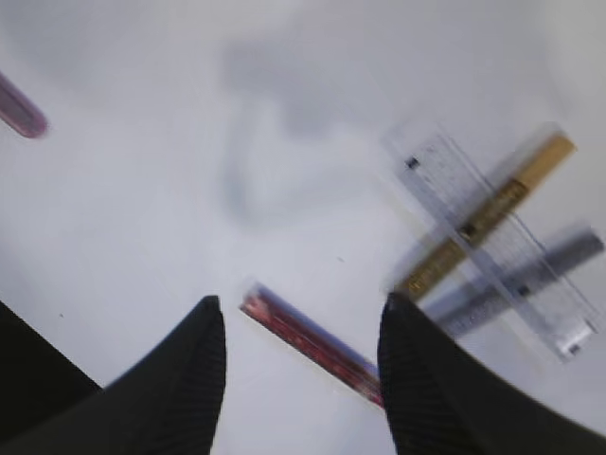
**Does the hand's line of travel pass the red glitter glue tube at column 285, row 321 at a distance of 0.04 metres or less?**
no

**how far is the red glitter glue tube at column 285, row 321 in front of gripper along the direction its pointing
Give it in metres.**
approx. 0.119 metres

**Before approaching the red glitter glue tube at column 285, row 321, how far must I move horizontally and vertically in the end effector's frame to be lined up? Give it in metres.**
left 0.007 metres, then down 0.097 metres

